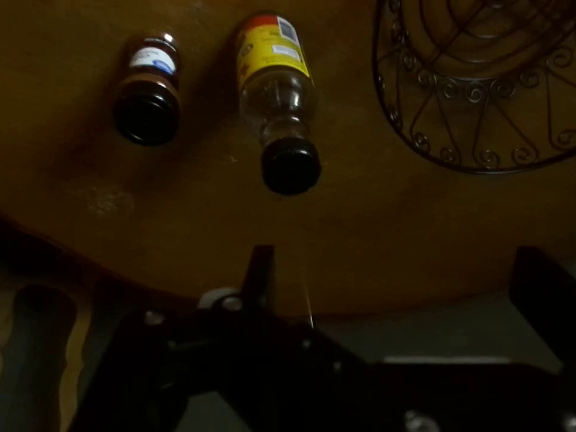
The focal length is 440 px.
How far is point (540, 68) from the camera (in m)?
0.485
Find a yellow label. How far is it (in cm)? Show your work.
Location: (269, 42)
Endpoints: (237, 53), (299, 44)
Apparent span = sqrt((299 - 237)^2 + (53 - 44)^2) = 63 px
Physical span: about 5.4 cm
Distance from the camera = focal length * physical span / apparent span = 440 * 5.4 / 63 = 37.7 cm
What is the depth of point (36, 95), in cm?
43.9
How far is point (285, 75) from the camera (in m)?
0.334
